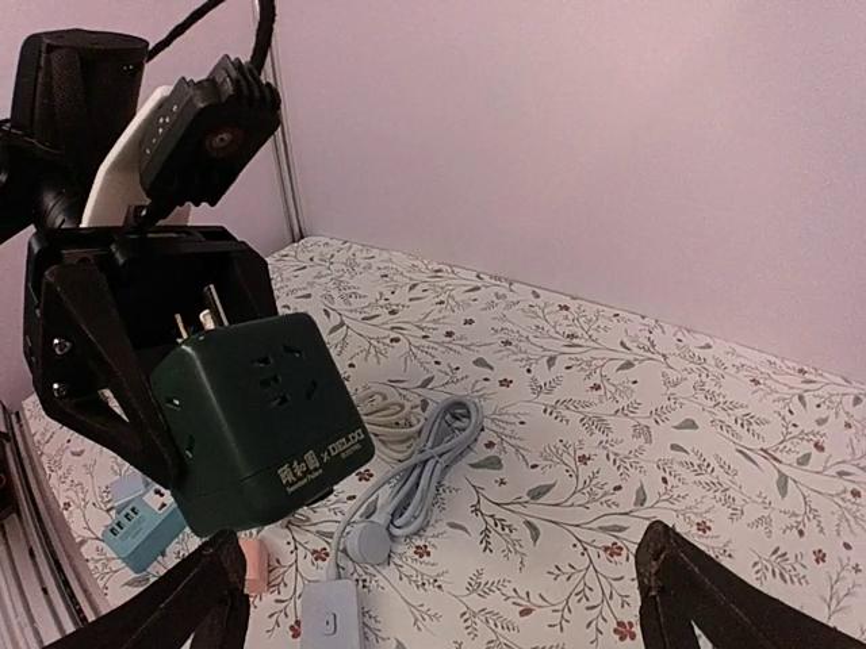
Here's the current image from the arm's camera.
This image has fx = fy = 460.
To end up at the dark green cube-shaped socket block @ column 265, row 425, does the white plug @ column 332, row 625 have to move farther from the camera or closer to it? closer
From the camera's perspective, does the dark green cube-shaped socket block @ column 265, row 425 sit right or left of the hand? left
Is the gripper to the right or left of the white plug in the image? right
